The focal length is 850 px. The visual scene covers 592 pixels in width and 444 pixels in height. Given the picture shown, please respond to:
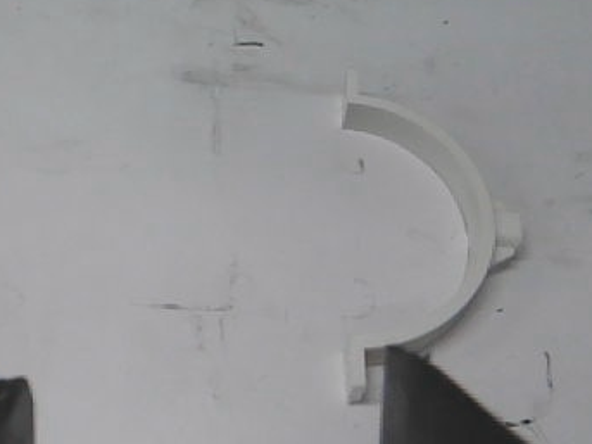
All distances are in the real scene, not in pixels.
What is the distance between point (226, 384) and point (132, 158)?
0.116 meters

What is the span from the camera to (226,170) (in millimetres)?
391

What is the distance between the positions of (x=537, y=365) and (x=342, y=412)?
0.268 feet

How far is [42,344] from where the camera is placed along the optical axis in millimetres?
343

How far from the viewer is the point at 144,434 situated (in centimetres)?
33.0

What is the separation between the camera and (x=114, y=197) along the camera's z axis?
379 mm

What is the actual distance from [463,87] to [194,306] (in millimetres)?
173

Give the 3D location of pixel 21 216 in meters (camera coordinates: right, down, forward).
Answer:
(-0.123, -0.002, 0.370)

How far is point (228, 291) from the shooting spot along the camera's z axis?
0.363m

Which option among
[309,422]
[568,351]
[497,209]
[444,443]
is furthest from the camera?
[497,209]

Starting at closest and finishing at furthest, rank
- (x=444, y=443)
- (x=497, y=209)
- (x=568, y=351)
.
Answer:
(x=444, y=443), (x=568, y=351), (x=497, y=209)

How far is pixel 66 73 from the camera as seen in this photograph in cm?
41.0

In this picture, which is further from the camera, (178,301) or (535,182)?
(535,182)

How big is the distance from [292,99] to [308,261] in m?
0.087

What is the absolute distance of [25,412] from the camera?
4.21 inches

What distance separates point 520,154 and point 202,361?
0.177 m

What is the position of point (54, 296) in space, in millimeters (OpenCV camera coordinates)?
(-103, 32, 354)

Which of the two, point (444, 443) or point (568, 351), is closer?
point (444, 443)

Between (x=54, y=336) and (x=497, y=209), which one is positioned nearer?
(x=54, y=336)

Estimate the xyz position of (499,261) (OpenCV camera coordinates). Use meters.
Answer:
(0.085, 0.017, 0.372)

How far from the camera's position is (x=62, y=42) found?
41.9 cm

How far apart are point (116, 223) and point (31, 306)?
52 millimetres

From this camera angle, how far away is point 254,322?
0.357m
